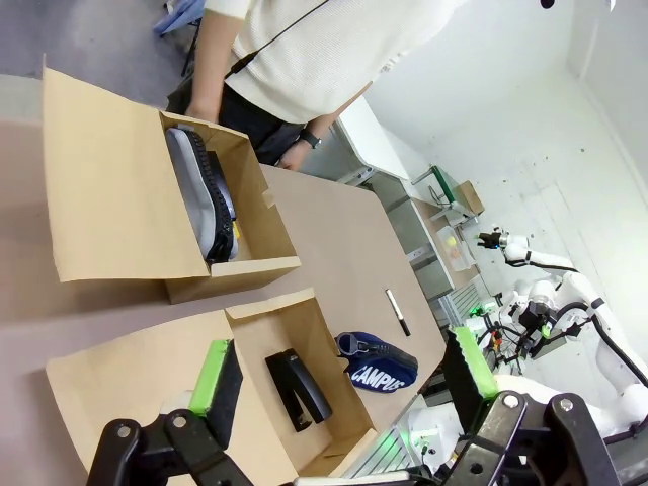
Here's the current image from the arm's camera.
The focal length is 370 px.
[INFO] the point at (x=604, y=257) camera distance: 261.0 centimeters
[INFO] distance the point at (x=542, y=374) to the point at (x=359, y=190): 290.3 centimeters
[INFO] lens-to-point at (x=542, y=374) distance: 285.6 centimeters
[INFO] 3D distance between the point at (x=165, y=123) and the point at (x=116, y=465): 46.9 centimeters
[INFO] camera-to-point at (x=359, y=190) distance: 113.8 centimeters
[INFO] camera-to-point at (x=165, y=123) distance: 44.8 centimeters
